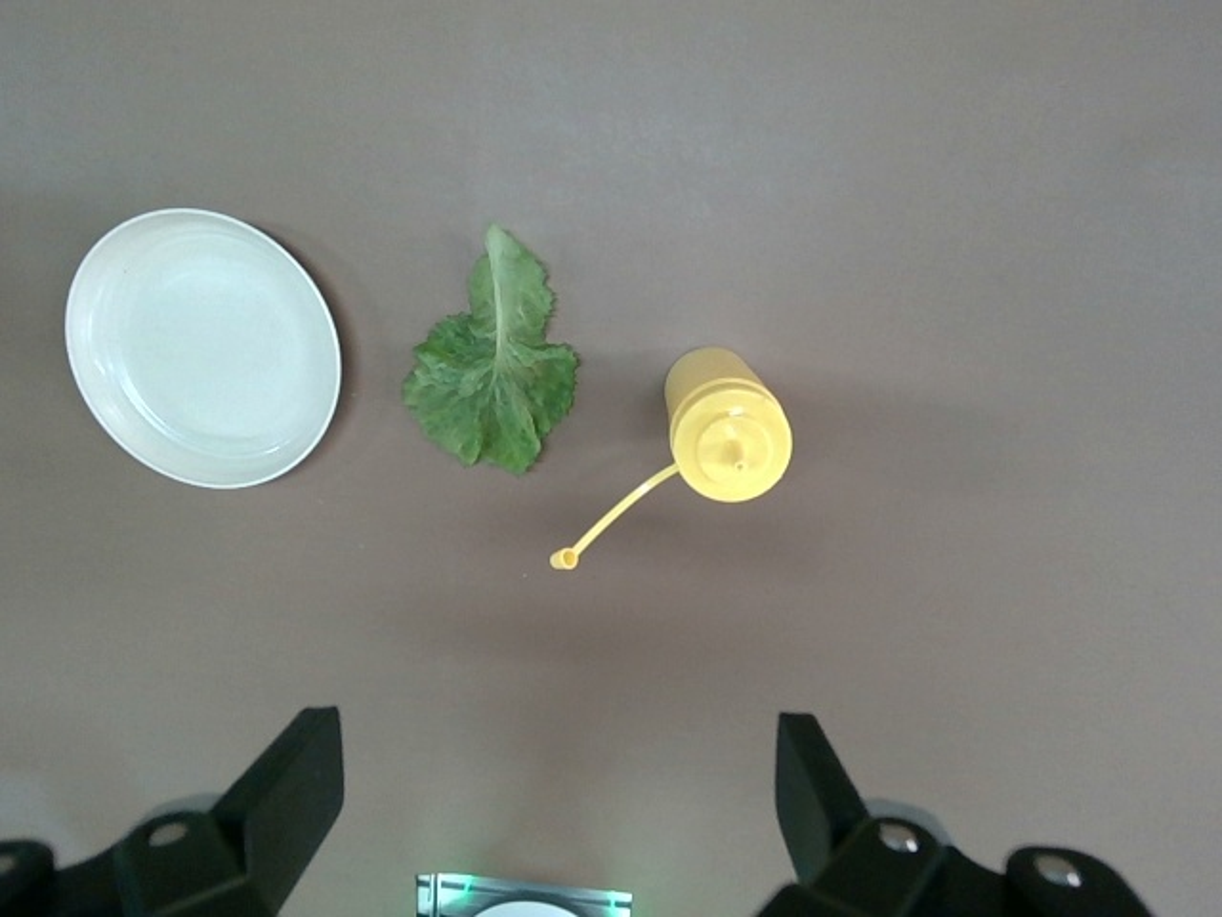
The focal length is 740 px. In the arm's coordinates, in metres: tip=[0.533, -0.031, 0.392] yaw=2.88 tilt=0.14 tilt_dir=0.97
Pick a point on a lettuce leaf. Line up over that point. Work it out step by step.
Lettuce leaf: pixel (491, 373)
Spot straight below the gripper: (619, 411)
Gap right in the image ≈ -0.089 m
Gap up in the image ≈ 0.032 m
Image right, in the arm's axes = (cos(yaw), sin(yaw)) = (cos(2.88), sin(2.88)) = (-0.966, 0.259)
Image up, in the arm's axes = (-sin(yaw), cos(yaw)) = (-0.259, -0.966)
Move = gap right · image right + gap up · image up = -0.089 · (-0.966, 0.259) + 0.032 · (-0.259, -0.966) = (0.078, -0.054) m
Goal = tip + move = (0.533, -0.031) + (0.078, -0.054) = (0.611, -0.085) m
Distance to move = √(0.078² + (-0.054)²) = 0.095 m
Lined up before the move (within 0.02 m)? 0.095 ≥ 0.02, so no
